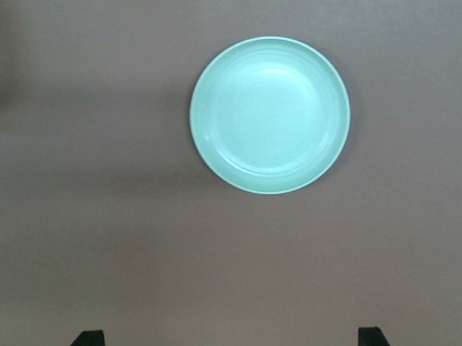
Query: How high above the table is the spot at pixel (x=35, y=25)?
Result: 0 millimetres
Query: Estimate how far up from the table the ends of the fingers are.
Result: 410 millimetres
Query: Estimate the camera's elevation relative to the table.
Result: 541 millimetres
